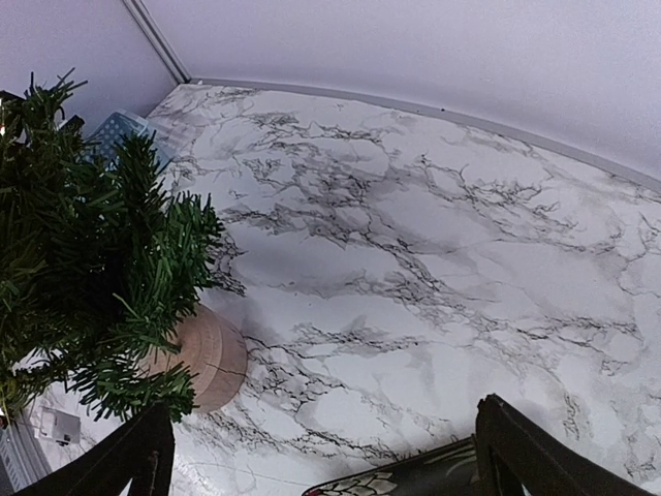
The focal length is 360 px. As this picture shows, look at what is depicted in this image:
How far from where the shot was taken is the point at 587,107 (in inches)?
12.22

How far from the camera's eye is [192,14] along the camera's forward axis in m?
0.573

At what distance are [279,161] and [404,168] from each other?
0.174 meters

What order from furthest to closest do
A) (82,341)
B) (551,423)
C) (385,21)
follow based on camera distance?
(385,21) → (551,423) → (82,341)

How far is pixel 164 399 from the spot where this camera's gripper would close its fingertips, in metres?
0.105

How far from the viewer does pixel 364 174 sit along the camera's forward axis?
0.421 metres

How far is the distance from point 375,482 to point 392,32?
0.491 m

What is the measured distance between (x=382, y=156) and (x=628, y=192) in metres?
0.306

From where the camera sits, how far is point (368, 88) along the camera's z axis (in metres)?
0.510

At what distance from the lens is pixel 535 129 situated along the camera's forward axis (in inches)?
15.26

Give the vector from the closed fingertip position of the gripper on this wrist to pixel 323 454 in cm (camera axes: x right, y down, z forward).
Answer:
(0.1, 12.9, 17.9)

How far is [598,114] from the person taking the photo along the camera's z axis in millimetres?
305

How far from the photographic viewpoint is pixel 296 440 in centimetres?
28.6

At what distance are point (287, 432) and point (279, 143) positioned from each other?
0.382 metres

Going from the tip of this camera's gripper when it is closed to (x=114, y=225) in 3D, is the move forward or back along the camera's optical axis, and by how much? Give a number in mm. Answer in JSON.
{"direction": "forward", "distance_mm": 95}

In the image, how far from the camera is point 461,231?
0.343 m

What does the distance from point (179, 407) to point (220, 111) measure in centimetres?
57.6

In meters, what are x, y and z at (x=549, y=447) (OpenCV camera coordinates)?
(0.052, 0.046, 0.060)

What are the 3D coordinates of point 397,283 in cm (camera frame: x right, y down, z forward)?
(7.3, 3.7, 33.7)

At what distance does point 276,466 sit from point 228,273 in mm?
221

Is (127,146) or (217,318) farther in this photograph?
(217,318)

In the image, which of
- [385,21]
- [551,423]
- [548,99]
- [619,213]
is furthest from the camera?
[385,21]

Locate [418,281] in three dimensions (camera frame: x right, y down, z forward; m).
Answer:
(0.093, 0.035, 0.331)

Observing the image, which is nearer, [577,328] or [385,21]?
[577,328]

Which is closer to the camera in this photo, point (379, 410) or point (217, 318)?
point (379, 410)

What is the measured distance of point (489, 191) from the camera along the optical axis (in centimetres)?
35.5

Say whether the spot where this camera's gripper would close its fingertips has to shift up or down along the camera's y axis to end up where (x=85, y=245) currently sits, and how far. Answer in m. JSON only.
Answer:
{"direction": "up", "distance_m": 0.052}
